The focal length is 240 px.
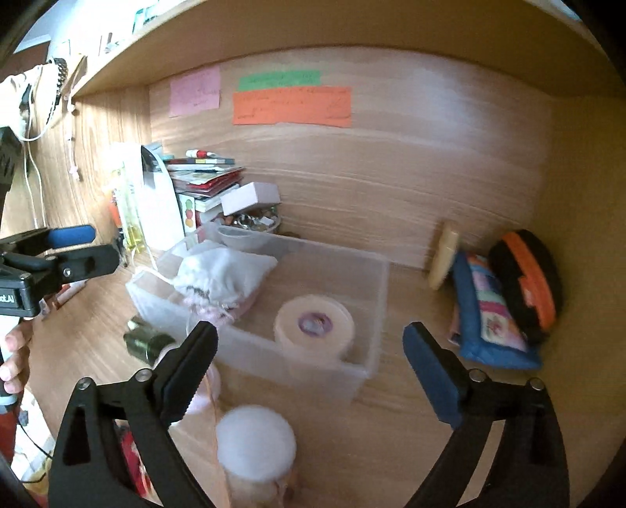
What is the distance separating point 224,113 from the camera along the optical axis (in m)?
0.36

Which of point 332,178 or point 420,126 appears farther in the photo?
point 332,178

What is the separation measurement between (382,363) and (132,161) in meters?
0.43

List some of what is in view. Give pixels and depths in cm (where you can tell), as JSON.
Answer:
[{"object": "white-lidded jar", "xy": [256, 442], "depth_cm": 13.9}, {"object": "orange-black pouch", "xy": [526, 285]}, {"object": "beige lidded tub", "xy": [315, 328], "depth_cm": 19.7}, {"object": "clear plastic bin", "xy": [376, 297]}, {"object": "white drawstring pouch", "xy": [223, 274], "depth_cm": 24.3}]

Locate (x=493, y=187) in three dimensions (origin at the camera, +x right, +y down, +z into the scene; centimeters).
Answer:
(26.8, -10.6, 26.8)

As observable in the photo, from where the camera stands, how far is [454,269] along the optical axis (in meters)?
0.30

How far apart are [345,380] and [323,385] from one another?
0.086 feet

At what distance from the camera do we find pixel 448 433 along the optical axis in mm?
157

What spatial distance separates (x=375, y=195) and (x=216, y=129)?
0.31m

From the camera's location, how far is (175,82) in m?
0.34

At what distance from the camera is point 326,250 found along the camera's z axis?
0.29 m

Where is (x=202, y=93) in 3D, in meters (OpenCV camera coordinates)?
(-0.207, -0.317, 0.347)

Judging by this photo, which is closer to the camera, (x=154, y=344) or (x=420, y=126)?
(x=154, y=344)

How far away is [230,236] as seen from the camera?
33.1 centimetres

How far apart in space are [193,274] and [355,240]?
0.870ft

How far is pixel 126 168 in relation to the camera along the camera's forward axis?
1.020 feet

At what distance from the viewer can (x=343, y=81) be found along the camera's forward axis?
0.899 ft

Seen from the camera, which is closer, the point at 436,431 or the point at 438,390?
the point at 438,390
